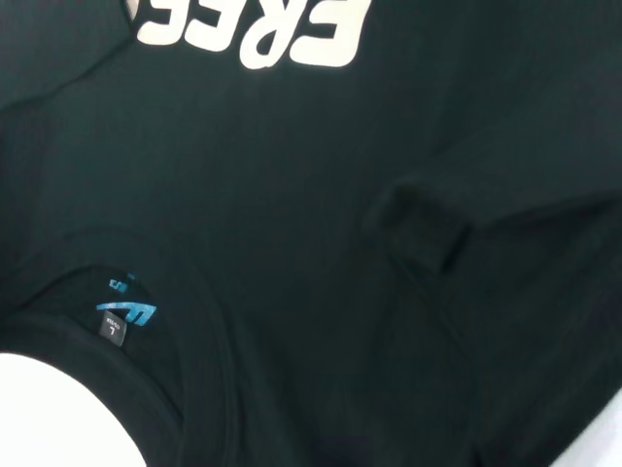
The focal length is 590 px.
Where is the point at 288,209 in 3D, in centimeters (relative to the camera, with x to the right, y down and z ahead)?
(-1.3, -1.2, 27.0)

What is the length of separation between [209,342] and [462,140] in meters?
0.145

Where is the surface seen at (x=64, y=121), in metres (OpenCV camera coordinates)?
(-0.156, -0.071, 0.368)

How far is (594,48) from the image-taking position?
217mm

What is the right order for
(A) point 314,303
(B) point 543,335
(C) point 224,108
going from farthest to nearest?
1. (C) point 224,108
2. (A) point 314,303
3. (B) point 543,335

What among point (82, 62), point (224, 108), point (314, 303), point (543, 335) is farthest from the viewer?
point (82, 62)

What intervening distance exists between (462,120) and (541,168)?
0.039 meters

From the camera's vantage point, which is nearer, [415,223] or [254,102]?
[415,223]

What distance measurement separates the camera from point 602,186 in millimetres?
203

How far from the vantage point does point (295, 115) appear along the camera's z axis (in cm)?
27.9

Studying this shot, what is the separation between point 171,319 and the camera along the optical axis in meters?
0.291

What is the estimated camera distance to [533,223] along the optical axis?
0.700 ft

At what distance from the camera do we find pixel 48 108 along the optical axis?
0.379m

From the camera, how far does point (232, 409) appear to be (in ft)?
0.857

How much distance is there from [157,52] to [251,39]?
67 mm

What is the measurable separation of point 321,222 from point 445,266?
6.0cm

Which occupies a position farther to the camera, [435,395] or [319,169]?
[319,169]

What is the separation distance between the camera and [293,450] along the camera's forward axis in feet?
0.793

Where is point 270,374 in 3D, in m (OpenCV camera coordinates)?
(-0.020, 0.060, 0.256)

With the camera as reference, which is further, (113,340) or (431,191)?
(113,340)

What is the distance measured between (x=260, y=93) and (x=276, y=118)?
0.059ft

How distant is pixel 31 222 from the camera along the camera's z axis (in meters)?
0.359

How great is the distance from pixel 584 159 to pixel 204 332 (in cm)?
17.8
